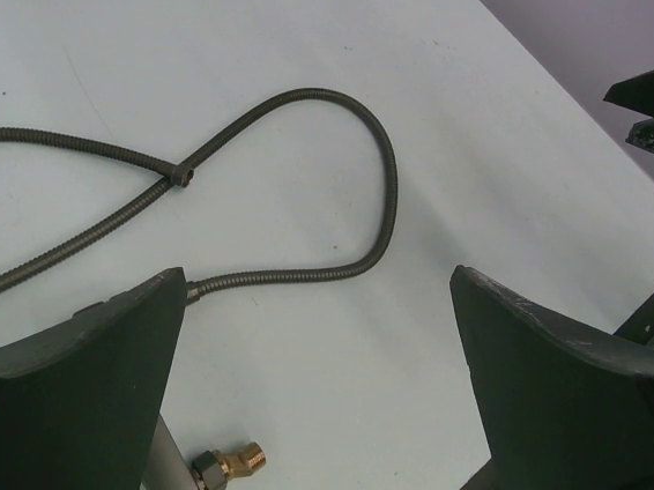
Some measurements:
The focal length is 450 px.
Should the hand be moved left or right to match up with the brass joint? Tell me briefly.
The answer is left.
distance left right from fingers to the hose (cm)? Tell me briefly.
14.1 cm to the left, approximately.
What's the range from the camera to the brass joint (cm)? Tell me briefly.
That's 34.1 cm.
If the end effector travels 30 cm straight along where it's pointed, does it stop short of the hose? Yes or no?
No.
